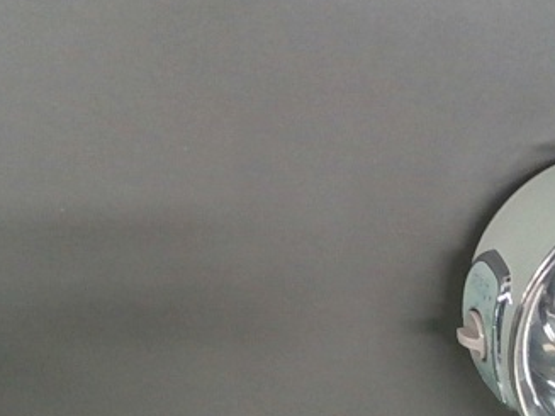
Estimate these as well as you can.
Pixel (x=476, y=157) is how far from the camera? -> 55.9 centimeters.
Give me the range from the camera to pixel (x=190, y=157). -> 56.5 centimeters.
How far away from the viewer does pixel (x=302, y=65) sit? -> 54.3 centimeters.
